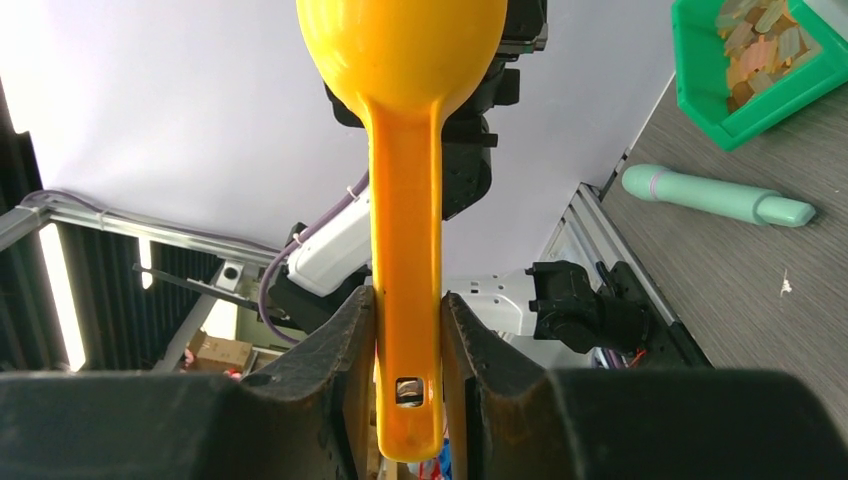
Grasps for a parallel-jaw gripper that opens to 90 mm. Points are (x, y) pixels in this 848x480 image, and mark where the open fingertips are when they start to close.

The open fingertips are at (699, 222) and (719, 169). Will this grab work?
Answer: Yes

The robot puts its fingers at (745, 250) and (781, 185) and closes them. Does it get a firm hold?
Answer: No

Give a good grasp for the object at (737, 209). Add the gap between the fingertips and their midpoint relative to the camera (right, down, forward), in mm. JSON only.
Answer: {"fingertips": [[700, 220], [720, 172]], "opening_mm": 53, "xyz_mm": [307, -51, 452]}

